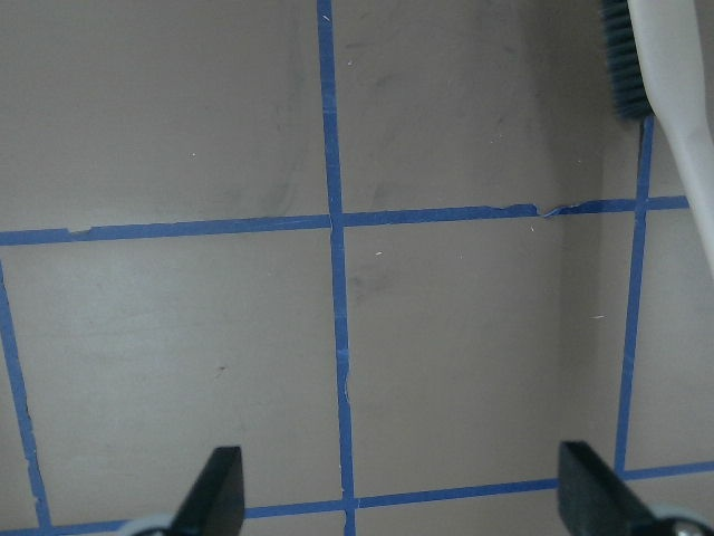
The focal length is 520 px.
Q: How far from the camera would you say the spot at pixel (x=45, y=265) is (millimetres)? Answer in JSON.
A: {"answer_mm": 371}
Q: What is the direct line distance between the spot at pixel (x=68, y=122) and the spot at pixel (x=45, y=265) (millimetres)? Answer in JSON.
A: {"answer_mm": 103}
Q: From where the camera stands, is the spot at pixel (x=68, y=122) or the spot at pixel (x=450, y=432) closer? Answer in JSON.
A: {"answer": "spot at pixel (x=68, y=122)"}
